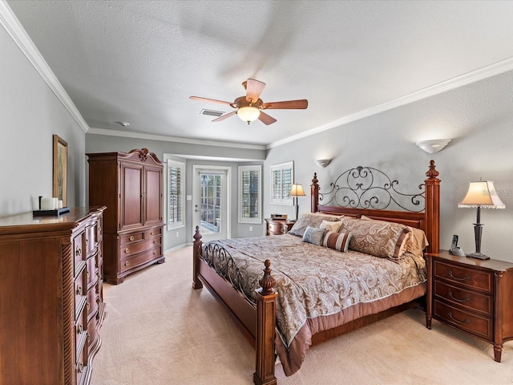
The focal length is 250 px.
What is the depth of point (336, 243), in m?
3.14
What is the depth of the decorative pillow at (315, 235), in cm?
344.3
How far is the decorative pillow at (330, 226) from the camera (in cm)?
347.9
